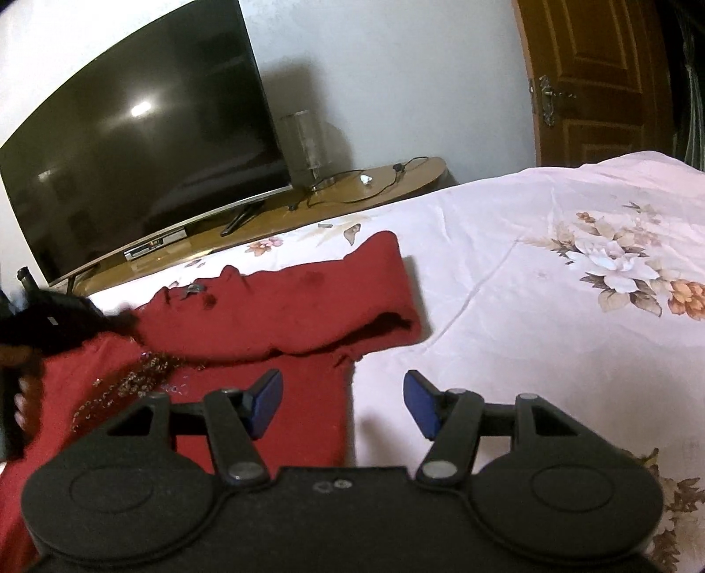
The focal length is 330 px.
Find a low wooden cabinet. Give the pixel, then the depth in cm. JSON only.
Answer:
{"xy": [352, 193], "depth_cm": 93.0}

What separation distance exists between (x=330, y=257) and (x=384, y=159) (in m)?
0.881

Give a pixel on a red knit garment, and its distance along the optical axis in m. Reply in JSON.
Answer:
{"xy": [273, 309], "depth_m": 0.346}

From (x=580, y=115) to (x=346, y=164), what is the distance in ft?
3.256

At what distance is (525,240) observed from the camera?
0.355 metres

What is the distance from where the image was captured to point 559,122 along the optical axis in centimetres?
93.3

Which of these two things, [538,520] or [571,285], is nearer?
[538,520]

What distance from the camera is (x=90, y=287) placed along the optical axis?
3.095 ft

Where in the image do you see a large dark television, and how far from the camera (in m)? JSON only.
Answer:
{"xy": [132, 154], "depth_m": 0.791}

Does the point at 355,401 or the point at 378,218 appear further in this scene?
the point at 378,218

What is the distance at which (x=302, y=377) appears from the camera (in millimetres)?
252

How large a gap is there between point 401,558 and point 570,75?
4.793 ft

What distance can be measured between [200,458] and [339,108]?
3.816 feet

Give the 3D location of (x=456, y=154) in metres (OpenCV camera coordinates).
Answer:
(0.422, -0.582, 1.148)

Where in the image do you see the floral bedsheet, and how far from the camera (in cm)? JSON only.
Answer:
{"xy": [528, 309], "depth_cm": 26.2}

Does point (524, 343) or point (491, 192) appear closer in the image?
point (524, 343)

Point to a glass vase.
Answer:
[306, 141]

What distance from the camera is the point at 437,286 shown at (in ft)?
1.060

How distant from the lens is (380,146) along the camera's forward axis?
111.9cm

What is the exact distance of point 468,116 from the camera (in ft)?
3.481

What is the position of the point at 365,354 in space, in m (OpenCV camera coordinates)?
(0.013, 0.042, 0.264)

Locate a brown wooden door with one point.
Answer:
(594, 79)

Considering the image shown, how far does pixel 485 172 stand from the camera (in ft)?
3.918
